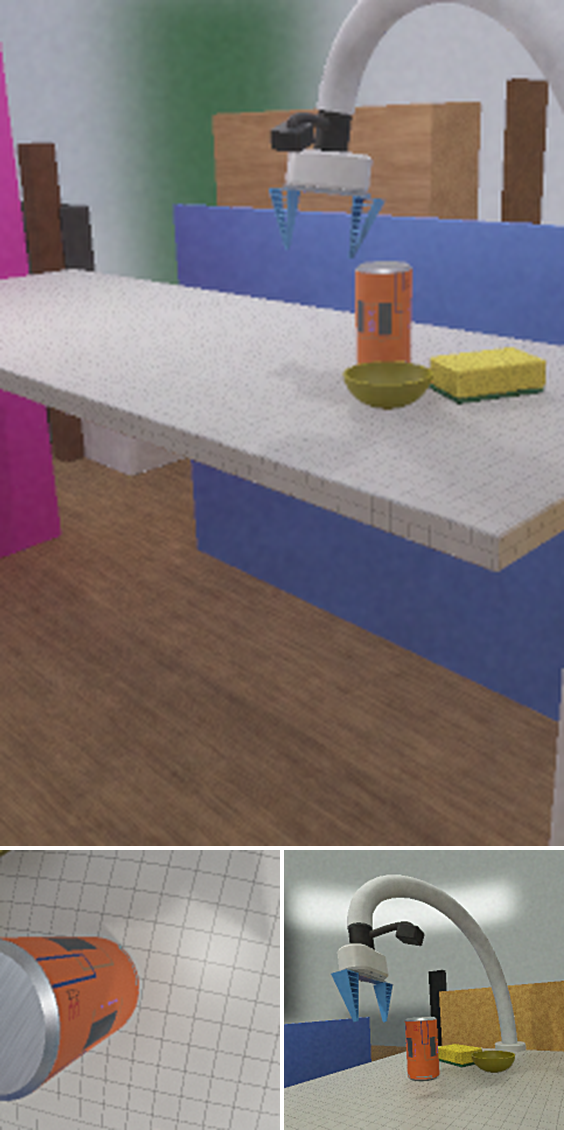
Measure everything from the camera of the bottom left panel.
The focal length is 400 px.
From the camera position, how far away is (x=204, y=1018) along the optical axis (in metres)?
0.256

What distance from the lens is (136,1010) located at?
268 millimetres

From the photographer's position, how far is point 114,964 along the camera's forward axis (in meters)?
0.227

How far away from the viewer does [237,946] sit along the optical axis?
0.245 meters

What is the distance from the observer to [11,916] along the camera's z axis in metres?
0.287

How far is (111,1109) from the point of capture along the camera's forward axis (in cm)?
28.2
